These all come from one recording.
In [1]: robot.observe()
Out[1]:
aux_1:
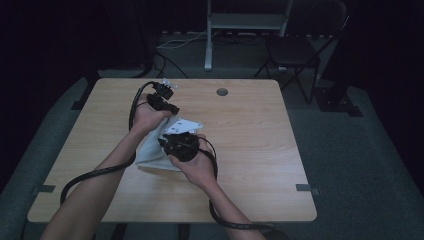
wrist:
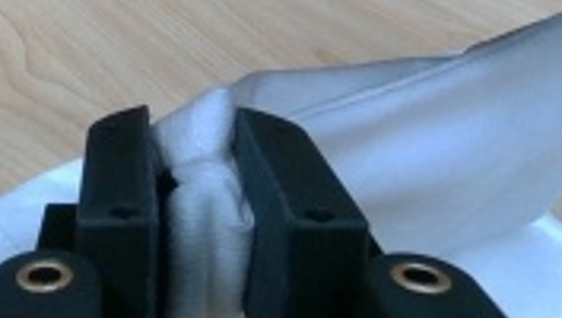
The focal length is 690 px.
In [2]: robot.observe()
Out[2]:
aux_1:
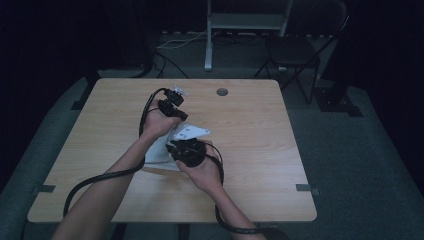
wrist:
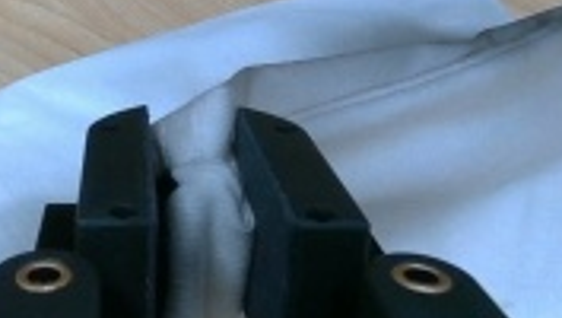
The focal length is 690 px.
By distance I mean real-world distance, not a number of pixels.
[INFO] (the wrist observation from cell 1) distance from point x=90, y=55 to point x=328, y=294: 228 millimeters
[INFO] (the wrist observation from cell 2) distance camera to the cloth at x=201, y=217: 113 millimeters
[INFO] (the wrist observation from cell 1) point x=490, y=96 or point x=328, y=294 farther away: Point x=490, y=96
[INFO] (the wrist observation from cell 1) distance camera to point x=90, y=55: 298 millimeters
